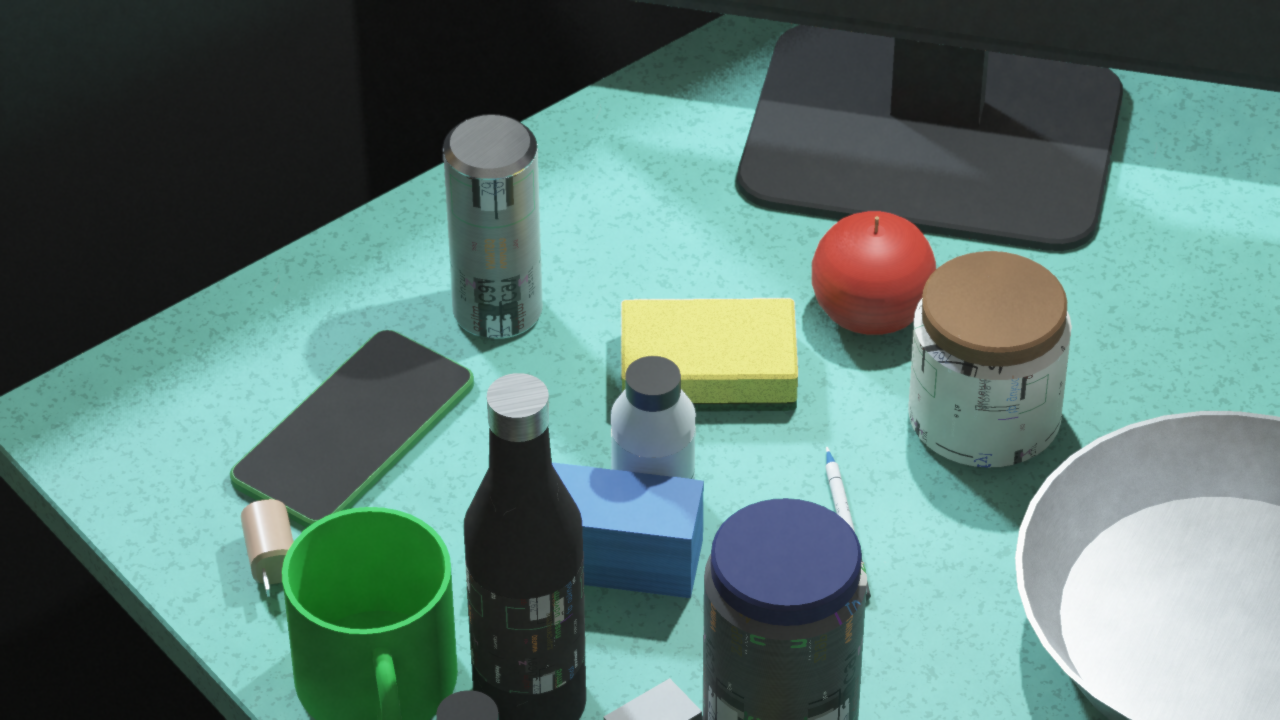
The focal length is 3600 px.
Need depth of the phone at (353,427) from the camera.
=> The phone at (353,427) sits about 6.7 ft away.
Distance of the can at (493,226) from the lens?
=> Roughly 6.7 ft from the viewpoint.
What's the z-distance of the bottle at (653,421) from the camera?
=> 6.4 ft.
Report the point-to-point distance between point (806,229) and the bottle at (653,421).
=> Close to 0.9 ft.
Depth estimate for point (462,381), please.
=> Estimated at 6.8 ft.
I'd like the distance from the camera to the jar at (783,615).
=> 5.8 ft from the camera.
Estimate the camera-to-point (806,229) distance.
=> Its depth is about 7.1 ft.
